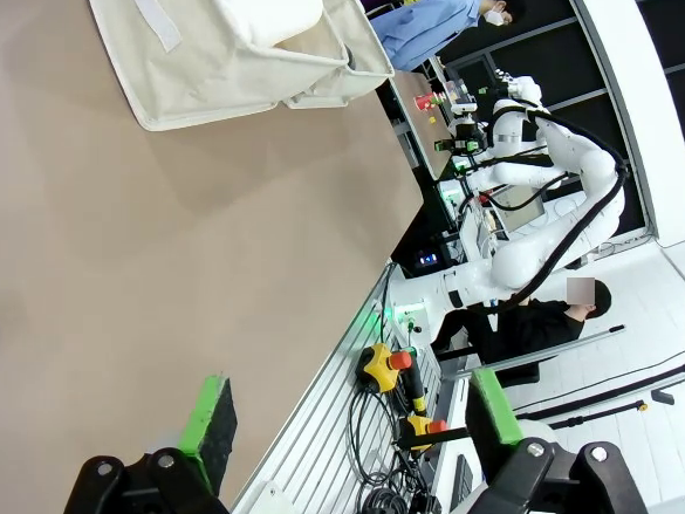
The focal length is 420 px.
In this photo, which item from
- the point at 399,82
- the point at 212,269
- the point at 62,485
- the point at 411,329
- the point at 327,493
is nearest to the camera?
the point at 62,485

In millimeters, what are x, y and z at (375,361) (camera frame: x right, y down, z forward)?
(67, 214, 853)

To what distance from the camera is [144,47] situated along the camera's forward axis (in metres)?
0.330

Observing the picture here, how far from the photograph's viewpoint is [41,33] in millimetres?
272

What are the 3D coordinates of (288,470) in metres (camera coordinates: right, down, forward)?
(-0.083, 0.324, 0.589)

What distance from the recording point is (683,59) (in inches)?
109.20

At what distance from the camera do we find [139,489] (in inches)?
3.58

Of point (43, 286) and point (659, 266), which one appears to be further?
point (659, 266)

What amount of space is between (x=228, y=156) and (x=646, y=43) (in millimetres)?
4306

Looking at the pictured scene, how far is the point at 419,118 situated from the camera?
2129mm

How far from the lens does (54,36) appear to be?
285mm

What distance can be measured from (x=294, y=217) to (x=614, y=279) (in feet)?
13.215

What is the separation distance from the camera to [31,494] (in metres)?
0.181

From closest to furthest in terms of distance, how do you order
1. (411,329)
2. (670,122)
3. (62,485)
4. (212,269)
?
(62,485) < (212,269) < (411,329) < (670,122)

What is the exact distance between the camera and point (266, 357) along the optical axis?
42.6 centimetres

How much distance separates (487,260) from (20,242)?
0.995m

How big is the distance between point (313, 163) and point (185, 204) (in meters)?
0.300

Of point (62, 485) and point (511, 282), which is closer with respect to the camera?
point (62, 485)

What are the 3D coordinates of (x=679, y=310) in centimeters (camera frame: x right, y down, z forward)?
(276.0, 42.6, 268.1)

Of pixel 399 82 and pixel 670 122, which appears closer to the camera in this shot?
pixel 399 82

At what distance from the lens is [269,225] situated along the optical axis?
0.507 metres

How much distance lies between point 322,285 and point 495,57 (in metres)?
4.313

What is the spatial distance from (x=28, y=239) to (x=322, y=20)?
1.566 feet
